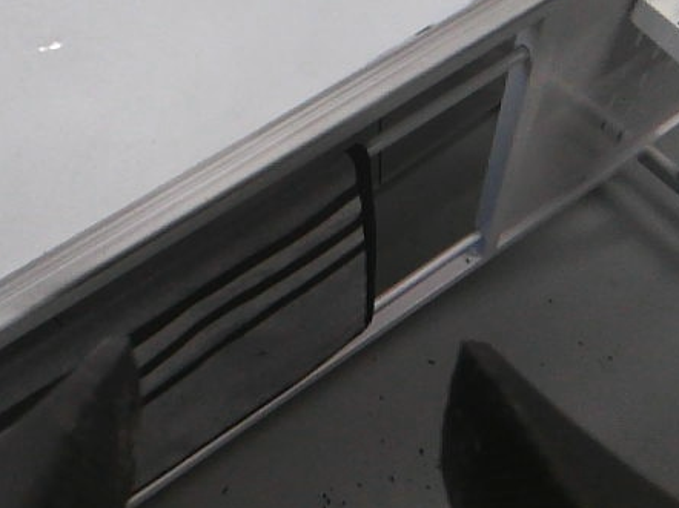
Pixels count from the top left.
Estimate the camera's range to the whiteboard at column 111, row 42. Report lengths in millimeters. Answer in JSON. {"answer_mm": 303}
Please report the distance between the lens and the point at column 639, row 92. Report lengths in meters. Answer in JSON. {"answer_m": 0.721}
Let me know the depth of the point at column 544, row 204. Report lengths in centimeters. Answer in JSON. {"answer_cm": 79.0}
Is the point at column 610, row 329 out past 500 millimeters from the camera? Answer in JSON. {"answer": true}
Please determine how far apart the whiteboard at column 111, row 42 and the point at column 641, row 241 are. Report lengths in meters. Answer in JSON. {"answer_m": 1.114}
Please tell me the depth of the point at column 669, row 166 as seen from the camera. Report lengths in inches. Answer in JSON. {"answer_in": 47.6}
